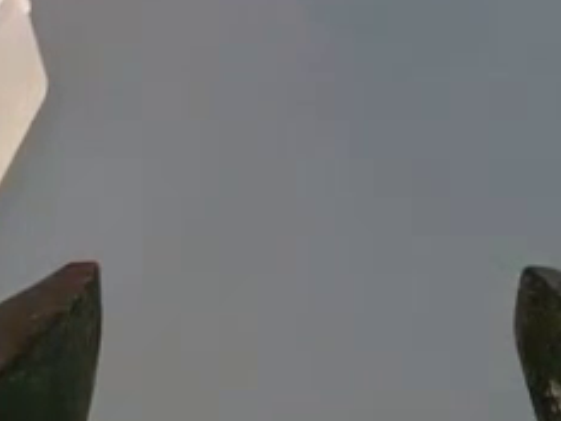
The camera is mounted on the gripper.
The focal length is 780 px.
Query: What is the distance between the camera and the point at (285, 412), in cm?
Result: 27.0 cm from the camera.
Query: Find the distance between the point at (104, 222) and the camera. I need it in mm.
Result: It's 314 mm away.
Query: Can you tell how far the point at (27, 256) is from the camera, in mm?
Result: That's 309 mm.
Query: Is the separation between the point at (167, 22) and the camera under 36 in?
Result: yes
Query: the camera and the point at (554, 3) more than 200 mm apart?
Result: yes
